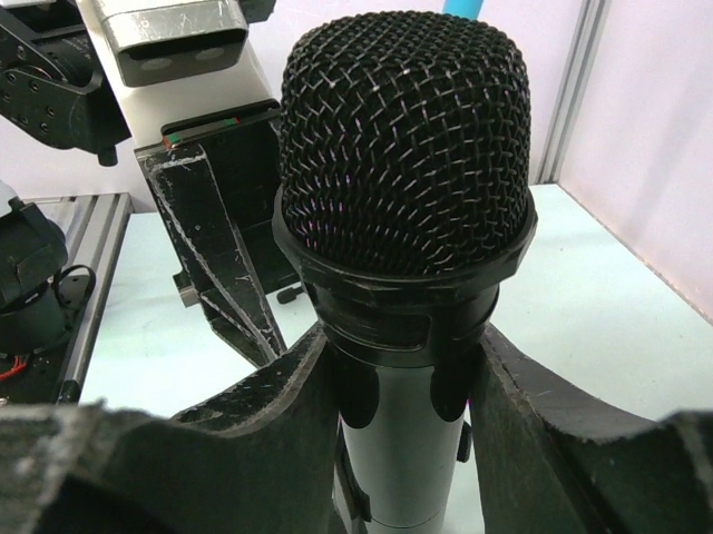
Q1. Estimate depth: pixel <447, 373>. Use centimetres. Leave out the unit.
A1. 10.6

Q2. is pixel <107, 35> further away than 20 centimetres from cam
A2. nope

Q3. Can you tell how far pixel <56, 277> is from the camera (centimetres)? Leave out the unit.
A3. 50.9

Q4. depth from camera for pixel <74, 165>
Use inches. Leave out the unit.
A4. 28.6

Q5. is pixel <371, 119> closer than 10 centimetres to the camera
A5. yep

